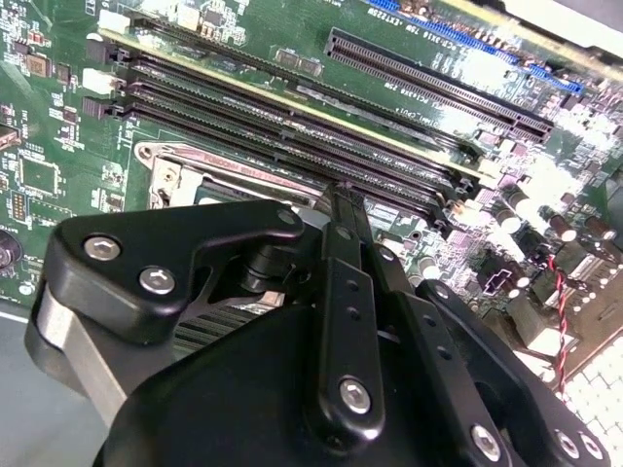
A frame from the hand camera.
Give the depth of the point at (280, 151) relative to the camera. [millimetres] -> 159
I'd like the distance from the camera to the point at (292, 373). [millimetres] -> 71
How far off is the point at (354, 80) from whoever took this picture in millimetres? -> 146
